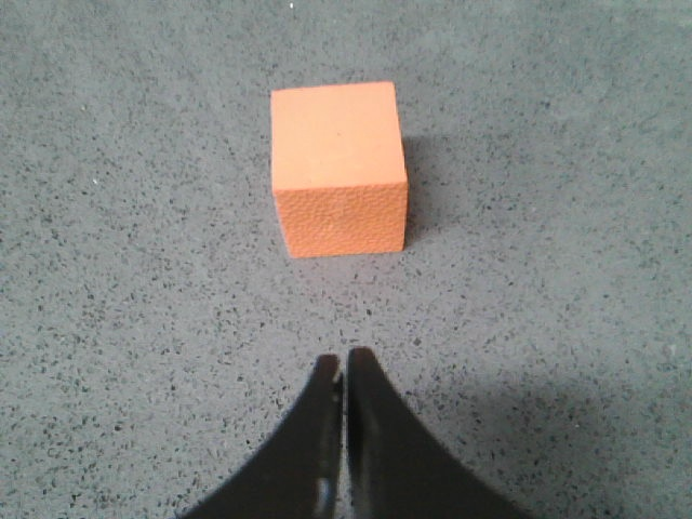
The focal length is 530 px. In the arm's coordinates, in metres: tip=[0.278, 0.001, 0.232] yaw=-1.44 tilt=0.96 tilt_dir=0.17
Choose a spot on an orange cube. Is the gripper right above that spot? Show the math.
Orange cube: at (340, 183)
Going straight down, the gripper lands at: (372, 494)
Error right in the picture ≈ -0.008 m
Error up in the picture ≈ 0.110 m
Picture right, in the arm's axes = (cos(yaw), sin(yaw)) = (cos(-1.44), sin(-1.44)) = (0.130, -0.991)
Picture up, in the arm's axes = (-sin(yaw), cos(yaw)) = (0.991, 0.130)
Move = error right * picture right + error up * picture up = -0.008 * (0.130, -0.991) + 0.110 * (0.991, 0.130) = (0.108, 0.022) m
New position = tip + move = (0.278, 0.001) + (0.108, 0.022) = (0.386, 0.023) m
Distance to move = sqrt(0.108^2 + 0.022^2) = 0.110 m
Lined up (within 0.02 m)? 0.110 >= 0.02, so no
